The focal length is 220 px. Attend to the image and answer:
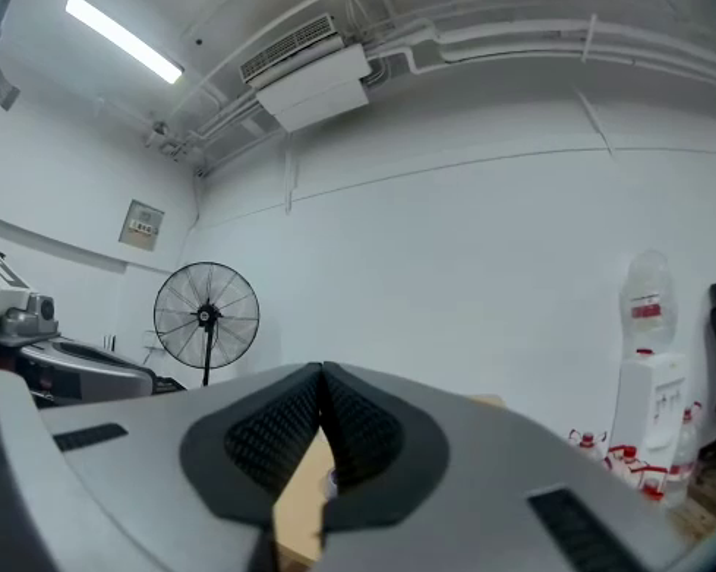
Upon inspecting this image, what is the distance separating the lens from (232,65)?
3.986ft

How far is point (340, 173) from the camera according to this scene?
168.6 centimetres

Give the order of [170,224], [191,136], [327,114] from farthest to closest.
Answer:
[170,224] > [191,136] > [327,114]

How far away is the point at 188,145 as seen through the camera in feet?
6.224

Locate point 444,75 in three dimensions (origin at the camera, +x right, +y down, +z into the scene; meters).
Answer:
(0.882, -1.856, 1.461)

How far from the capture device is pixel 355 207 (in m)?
1.572

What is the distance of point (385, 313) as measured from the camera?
1.358 meters

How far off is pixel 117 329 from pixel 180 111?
263.2 centimetres

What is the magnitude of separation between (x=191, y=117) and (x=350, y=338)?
292.1 cm

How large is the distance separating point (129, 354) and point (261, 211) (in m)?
2.283

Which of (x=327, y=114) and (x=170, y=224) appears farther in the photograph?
(x=170, y=224)

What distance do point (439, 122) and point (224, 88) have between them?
210.6 centimetres

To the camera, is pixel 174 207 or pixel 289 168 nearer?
pixel 289 168

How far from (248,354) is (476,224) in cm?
193.1

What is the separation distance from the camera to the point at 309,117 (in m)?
1.597

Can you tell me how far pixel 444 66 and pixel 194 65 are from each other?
7.339 ft

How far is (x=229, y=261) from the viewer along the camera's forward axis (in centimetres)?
200.2

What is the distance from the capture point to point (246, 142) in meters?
2.165

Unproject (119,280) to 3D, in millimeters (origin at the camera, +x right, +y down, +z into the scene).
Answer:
(-2638, 40, 1642)

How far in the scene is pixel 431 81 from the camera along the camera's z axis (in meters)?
1.504

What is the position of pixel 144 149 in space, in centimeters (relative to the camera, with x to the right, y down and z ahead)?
(-262.2, -163.8, 164.2)

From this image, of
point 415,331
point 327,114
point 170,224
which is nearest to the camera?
point 415,331

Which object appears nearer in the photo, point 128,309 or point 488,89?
point 488,89
